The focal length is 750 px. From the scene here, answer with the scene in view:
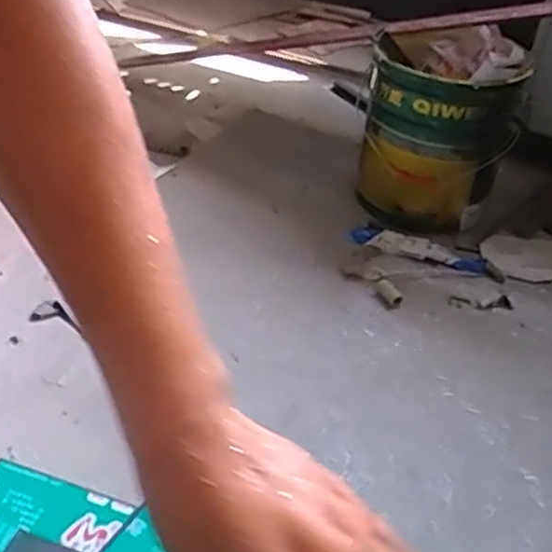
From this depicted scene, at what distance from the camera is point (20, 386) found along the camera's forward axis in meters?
1.09

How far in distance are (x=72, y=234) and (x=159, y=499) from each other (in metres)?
0.11

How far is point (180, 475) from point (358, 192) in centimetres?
128.9

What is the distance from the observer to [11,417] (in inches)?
41.32

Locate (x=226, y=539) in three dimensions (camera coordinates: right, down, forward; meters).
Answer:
(-0.020, 0.104, 0.296)

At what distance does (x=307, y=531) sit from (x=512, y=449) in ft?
2.82

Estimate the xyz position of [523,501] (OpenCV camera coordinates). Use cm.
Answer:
(32.8, 29.9, 101.7)

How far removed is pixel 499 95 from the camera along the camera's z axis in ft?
4.40

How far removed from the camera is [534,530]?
3.237 ft

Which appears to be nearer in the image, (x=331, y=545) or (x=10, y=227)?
(x=331, y=545)

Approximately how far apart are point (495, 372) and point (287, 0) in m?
1.79

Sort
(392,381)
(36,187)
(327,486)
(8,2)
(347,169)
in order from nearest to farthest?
1. (8,2)
2. (36,187)
3. (327,486)
4. (392,381)
5. (347,169)

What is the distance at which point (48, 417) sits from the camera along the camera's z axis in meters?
1.06

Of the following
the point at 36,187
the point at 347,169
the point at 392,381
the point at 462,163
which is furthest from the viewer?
the point at 347,169

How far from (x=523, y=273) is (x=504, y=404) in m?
0.37

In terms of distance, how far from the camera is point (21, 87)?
269 millimetres

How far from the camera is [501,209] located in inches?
61.69

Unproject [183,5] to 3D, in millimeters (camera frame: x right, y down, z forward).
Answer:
(-318, -929, 2539)

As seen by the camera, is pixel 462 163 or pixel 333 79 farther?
pixel 333 79

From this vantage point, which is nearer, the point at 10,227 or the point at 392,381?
the point at 392,381

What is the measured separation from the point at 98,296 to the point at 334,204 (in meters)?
1.33

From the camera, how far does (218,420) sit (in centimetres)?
30.8

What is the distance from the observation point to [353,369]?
1.23 m
